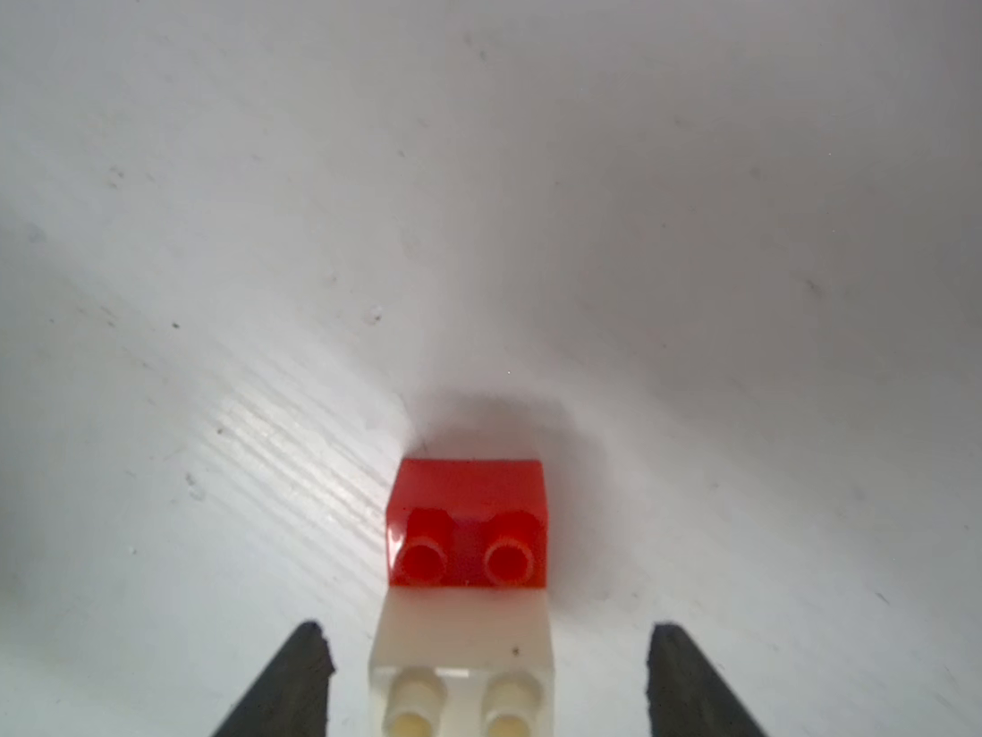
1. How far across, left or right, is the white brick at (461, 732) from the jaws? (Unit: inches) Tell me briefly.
About 0.1 inches to the left, I think.
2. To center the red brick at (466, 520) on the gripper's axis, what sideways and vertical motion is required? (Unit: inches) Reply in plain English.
0.1 inches to the left and 0.2 inches up in the gripper's frame.
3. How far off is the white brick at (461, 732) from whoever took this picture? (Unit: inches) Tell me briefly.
It's roughly 4.1 inches from the lens.
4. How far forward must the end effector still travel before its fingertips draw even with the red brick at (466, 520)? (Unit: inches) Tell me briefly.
About 0.9 inches, forward only.
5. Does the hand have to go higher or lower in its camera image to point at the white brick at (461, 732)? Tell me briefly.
Camera frame says down.
